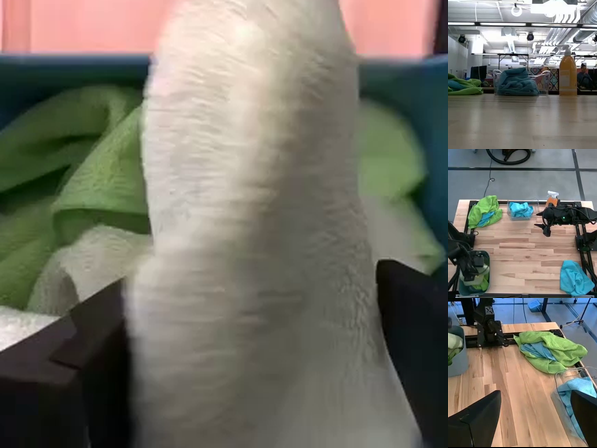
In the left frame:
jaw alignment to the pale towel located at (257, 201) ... 7 millimeters left and 30 millimeters up
